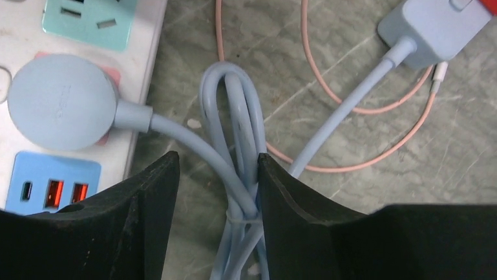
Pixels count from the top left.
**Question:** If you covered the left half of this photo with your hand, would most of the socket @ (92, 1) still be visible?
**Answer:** no

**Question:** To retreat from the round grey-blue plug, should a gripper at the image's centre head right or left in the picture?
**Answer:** right

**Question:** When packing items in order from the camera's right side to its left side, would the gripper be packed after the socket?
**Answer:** no

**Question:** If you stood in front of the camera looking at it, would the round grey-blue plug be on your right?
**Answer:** yes

